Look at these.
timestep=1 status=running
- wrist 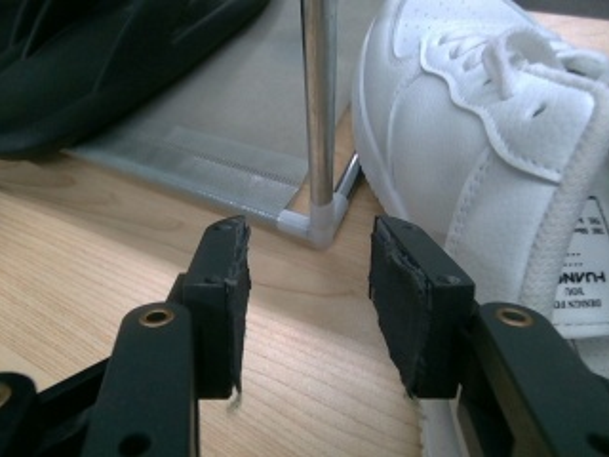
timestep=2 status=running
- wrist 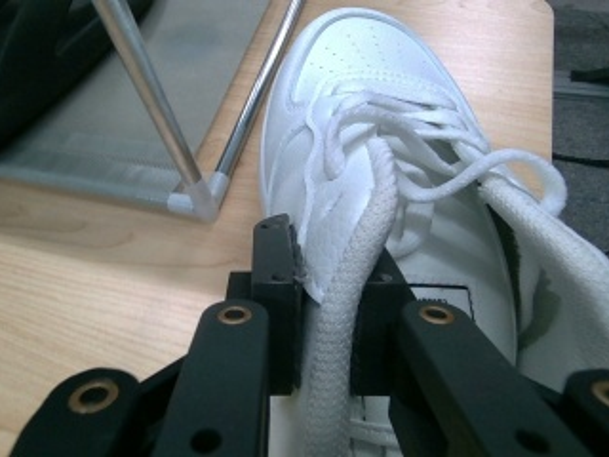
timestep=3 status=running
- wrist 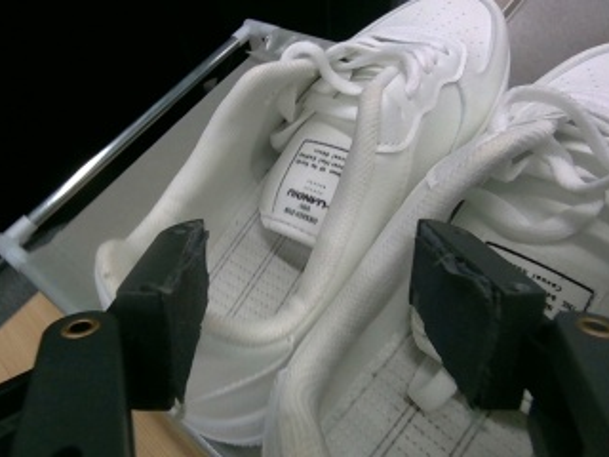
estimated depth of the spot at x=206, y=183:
0.17 m
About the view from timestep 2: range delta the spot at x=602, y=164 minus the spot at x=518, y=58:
0.71 m
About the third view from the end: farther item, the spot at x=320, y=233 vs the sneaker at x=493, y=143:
the spot at x=320, y=233
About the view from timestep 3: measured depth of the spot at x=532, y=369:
0.07 m
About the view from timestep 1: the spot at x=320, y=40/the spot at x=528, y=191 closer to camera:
the spot at x=528, y=191
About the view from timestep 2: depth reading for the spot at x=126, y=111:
0.28 m
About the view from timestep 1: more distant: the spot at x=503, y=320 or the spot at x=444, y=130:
the spot at x=444, y=130
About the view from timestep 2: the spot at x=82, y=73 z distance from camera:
0.29 m
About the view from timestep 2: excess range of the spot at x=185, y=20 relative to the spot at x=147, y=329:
0.12 m
